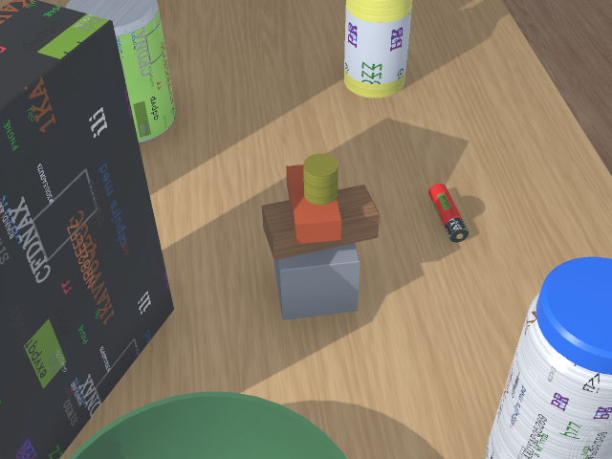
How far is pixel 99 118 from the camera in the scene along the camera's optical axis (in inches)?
15.06

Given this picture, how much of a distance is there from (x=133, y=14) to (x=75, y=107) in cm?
24.6

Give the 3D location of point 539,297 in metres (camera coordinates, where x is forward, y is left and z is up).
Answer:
(0.343, -0.104, -0.030)

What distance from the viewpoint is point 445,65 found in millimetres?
725

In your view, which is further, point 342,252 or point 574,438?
point 342,252

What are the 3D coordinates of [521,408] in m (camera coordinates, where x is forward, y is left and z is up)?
(0.373, -0.104, -0.086)

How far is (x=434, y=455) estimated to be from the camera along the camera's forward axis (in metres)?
0.448

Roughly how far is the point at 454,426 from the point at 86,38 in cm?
29.8

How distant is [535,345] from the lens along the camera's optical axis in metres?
0.344

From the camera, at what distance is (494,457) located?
1.380 feet

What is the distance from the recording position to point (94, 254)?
0.416m

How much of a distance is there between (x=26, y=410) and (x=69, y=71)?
17.8cm

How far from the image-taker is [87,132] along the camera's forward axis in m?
0.377

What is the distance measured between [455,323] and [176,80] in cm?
35.7

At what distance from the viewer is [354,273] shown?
494mm

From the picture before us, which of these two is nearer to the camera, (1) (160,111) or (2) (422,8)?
(1) (160,111)

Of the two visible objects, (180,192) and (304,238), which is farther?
(180,192)
